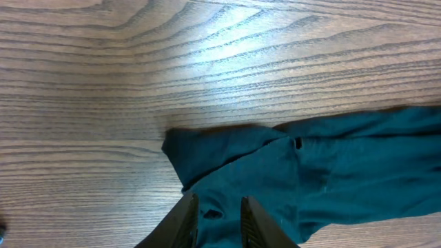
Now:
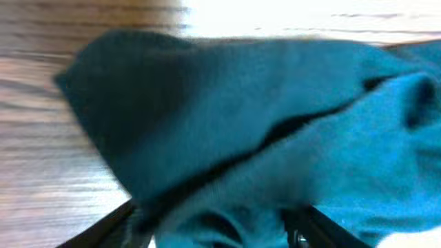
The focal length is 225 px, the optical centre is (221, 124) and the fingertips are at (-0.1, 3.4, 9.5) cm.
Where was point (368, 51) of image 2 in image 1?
[266, 130]
